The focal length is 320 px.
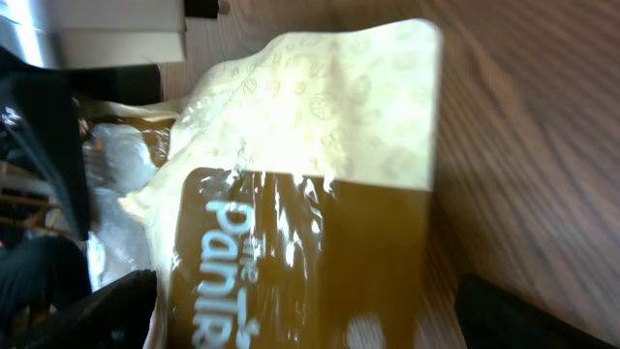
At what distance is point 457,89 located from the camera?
0.22 m

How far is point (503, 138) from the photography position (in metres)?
0.19

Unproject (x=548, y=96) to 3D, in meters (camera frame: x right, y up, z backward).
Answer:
(0.143, 0.045, -0.184)

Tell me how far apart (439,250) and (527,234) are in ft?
0.16

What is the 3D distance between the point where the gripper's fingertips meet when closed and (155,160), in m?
0.10

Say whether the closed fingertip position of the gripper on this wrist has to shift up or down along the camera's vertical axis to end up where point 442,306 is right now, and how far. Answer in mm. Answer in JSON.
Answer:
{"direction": "down", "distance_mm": 45}

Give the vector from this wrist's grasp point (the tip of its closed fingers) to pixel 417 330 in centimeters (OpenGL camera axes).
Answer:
(6.7, -6.0, -9.4)

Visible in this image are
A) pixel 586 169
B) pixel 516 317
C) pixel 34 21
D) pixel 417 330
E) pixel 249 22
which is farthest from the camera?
pixel 249 22

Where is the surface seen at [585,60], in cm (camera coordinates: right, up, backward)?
(16.0, 6.5, -17.9)

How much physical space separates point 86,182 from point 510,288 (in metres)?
0.22

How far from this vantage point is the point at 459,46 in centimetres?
22.7

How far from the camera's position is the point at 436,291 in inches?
7.47

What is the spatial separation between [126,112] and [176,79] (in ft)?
1.24

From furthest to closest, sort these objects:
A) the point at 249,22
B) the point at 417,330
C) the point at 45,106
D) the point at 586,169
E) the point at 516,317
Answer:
the point at 249,22, the point at 417,330, the point at 586,169, the point at 45,106, the point at 516,317

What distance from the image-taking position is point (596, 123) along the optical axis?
0.549ft

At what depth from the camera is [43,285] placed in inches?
43.41

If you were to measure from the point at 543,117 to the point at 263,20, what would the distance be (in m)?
0.33

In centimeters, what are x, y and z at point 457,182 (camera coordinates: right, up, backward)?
(9.6, -0.6, -20.1)

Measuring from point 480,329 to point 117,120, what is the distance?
0.17 m

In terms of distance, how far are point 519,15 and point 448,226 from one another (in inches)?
5.90

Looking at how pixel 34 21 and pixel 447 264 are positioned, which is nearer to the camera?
pixel 34 21

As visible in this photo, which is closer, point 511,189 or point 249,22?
point 511,189

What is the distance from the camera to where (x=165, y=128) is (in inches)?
6.19

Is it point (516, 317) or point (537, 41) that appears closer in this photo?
point (516, 317)

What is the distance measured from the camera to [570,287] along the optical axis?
0.15 m

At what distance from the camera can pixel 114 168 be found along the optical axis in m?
0.15

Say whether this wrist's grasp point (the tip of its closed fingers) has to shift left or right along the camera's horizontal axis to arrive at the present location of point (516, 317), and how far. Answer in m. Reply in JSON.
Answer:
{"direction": "right", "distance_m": 0.046}
